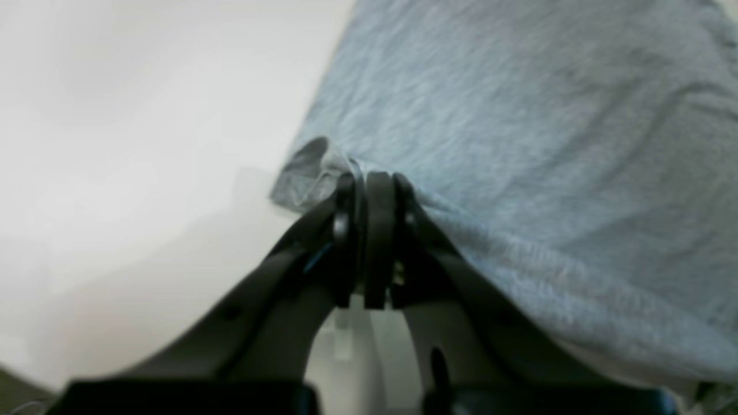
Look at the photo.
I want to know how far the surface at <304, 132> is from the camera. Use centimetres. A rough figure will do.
19 centimetres

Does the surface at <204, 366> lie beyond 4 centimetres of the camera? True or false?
True

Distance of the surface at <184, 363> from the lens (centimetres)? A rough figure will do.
5 centimetres

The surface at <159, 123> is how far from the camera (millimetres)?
173 millimetres

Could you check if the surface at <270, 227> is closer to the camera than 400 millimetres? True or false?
True

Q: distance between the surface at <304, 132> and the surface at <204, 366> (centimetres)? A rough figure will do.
16 centimetres

